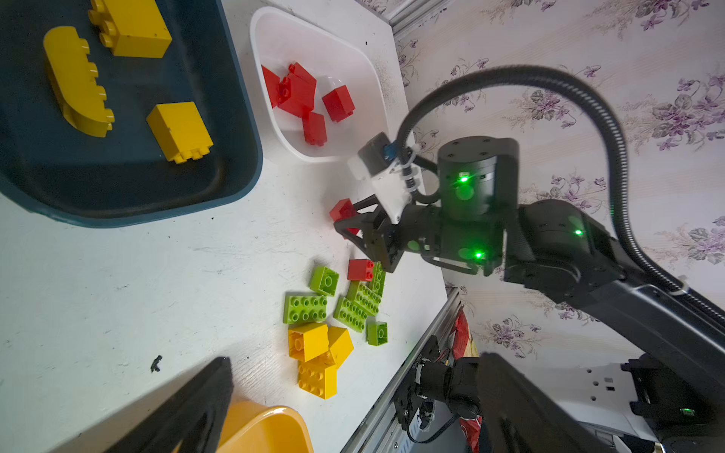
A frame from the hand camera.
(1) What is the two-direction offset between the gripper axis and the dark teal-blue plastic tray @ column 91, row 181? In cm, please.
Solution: Move the gripper 21.0 cm to the left and 2.6 cm up.
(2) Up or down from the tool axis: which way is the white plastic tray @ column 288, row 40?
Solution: For pointing at the white plastic tray @ column 288, row 40, the required vertical shift in the gripper's own frame is up.
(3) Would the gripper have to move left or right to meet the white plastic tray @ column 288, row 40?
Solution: Confirmed: left.
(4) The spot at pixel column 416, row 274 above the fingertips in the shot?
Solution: Yes.
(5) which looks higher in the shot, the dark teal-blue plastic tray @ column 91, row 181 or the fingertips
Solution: The dark teal-blue plastic tray @ column 91, row 181 is higher in the shot.
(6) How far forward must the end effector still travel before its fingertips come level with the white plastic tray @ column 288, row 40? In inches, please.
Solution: 13.0 in in the pointing direction.
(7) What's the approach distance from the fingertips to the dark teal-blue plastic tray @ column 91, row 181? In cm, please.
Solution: It's 13.0 cm.
